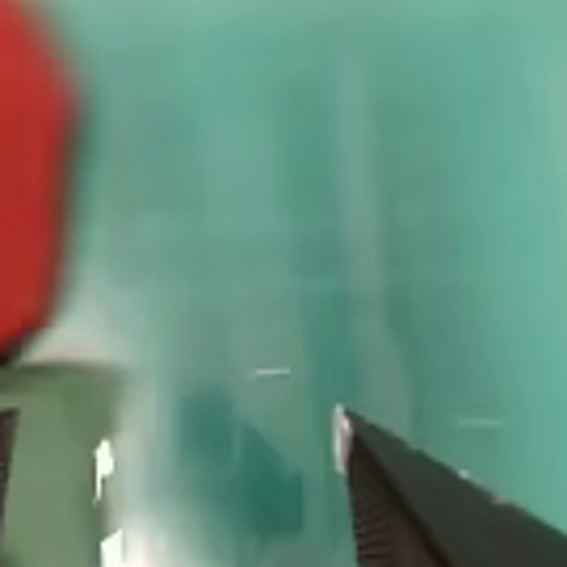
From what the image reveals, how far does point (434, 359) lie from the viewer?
0.402m

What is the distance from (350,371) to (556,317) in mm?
84

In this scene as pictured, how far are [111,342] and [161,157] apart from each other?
0.079 meters

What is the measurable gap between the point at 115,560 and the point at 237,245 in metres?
0.132

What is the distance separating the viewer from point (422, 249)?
0.412 meters

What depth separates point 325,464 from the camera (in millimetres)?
391

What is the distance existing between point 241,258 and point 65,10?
0.133 m

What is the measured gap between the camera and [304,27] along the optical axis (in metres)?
0.432

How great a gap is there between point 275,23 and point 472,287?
0.139 meters

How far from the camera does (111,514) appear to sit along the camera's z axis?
1.251 feet

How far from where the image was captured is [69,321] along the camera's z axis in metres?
0.396

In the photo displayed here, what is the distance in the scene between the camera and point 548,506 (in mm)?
392

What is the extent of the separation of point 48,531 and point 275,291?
133 millimetres

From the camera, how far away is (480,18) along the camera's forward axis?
0.438 m

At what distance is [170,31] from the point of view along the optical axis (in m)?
0.428

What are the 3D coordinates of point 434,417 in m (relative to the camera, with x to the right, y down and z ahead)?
(0.058, 0.052, 0.397)

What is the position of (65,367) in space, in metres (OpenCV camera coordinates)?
(-0.084, 0.032, 0.383)

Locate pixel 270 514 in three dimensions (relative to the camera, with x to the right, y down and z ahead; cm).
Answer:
(-0.5, 8.8, 38.6)
